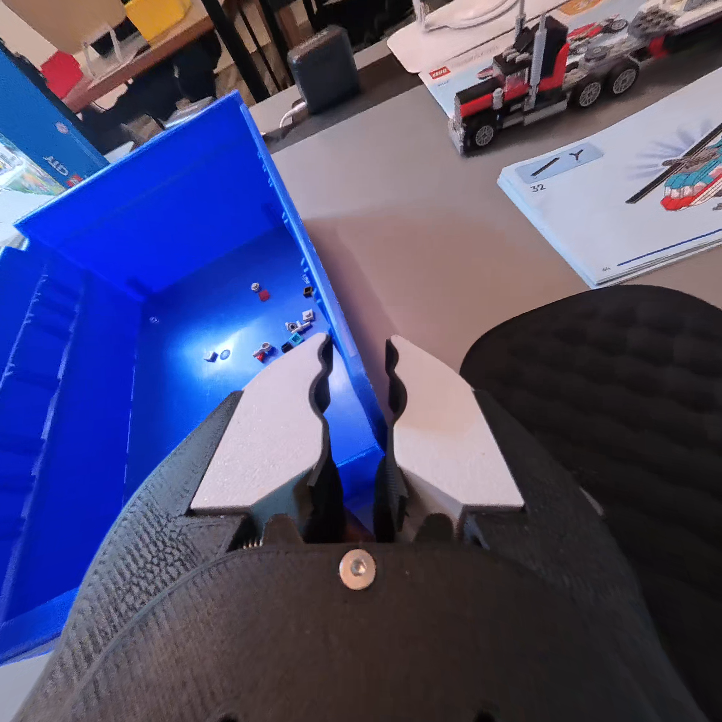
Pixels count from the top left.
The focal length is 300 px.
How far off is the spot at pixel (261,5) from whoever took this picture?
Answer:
130.3 cm
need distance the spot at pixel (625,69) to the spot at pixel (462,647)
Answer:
37.2 cm
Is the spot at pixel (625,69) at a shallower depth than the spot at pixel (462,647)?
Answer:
nope
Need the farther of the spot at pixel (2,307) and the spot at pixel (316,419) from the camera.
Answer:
the spot at pixel (2,307)
